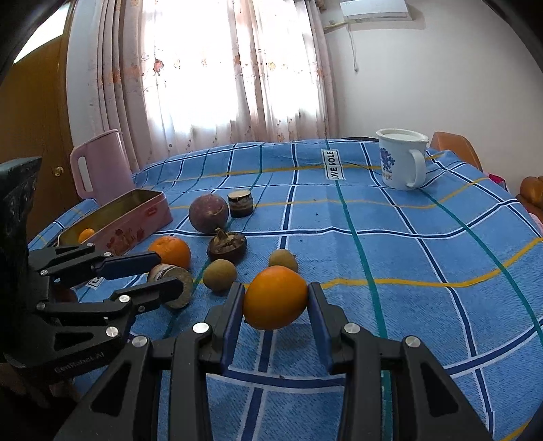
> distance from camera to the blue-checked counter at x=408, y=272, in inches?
Roughly 5.8 inches
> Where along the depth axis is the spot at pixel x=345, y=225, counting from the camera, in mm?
Roughly 228 millimeters
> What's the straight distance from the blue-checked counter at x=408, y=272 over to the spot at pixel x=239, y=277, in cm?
Roughly 15.0 centimeters
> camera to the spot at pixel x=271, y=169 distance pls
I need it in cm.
Roughly 44.4 centimeters
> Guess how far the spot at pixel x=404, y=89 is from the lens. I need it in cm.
Roughly 160.3 centimeters
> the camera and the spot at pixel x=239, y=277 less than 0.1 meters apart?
No
